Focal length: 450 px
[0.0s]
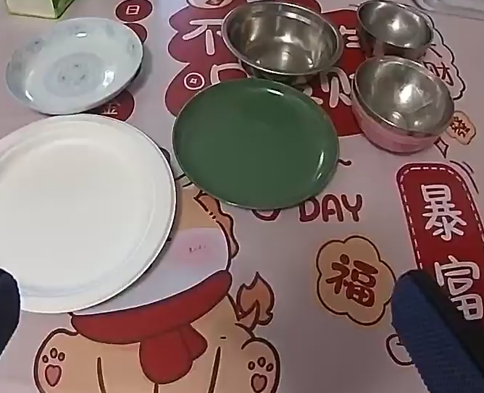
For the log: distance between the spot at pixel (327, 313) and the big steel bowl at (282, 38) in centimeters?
36.0

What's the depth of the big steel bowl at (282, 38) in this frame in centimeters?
56.3

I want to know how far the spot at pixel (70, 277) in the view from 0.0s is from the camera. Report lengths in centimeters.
38.1

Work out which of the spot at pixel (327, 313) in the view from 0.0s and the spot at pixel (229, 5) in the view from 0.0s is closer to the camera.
spot at pixel (327, 313) in the view from 0.0s

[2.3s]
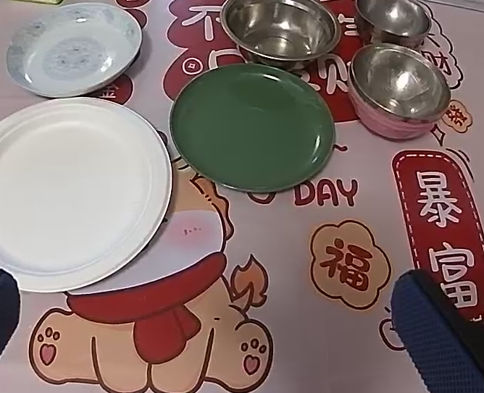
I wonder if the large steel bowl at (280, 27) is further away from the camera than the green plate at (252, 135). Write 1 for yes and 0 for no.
1

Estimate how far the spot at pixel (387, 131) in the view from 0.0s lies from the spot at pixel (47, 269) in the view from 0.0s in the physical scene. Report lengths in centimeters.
35.9

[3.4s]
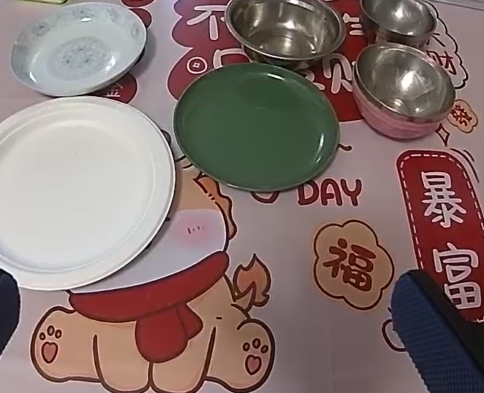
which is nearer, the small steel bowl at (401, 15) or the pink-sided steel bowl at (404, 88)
pink-sided steel bowl

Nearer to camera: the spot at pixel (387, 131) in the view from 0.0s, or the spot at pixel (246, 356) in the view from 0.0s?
spot at pixel (246, 356) in the view from 0.0s

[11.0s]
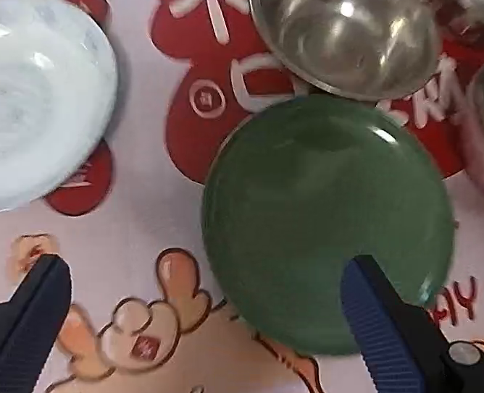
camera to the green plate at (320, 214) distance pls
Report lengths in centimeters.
29.7

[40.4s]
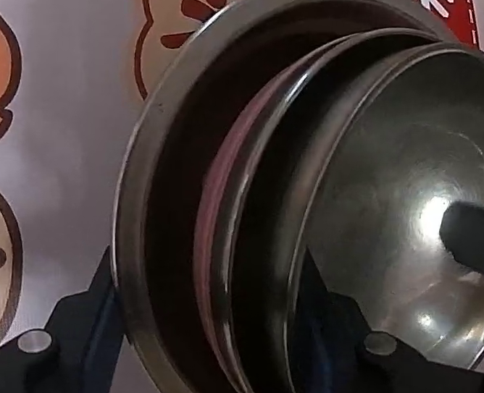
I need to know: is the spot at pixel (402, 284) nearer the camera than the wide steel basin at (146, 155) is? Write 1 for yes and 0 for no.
0

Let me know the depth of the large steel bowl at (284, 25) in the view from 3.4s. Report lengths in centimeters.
56.1

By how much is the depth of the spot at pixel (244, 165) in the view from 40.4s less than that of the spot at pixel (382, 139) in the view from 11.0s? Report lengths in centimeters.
21.5

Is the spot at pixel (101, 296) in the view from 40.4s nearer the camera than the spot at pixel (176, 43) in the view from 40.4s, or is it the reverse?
spot at pixel (101, 296) in the view from 40.4s

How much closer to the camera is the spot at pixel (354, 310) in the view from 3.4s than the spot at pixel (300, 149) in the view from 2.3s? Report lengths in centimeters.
8.2

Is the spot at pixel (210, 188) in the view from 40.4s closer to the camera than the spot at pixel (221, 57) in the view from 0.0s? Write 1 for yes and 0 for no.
1

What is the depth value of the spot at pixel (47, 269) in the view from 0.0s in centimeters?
38.5

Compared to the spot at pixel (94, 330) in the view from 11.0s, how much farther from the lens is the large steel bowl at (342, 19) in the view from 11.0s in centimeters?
8.9

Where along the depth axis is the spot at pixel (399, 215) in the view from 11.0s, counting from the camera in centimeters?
30.1

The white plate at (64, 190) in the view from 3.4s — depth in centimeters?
42.5

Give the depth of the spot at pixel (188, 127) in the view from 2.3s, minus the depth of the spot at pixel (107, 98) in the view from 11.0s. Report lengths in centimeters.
18.9

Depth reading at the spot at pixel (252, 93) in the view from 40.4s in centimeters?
11.1

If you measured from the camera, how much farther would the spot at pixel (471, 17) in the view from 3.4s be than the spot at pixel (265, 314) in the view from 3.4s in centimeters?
26.6

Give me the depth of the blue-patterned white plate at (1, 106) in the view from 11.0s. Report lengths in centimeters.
28.7

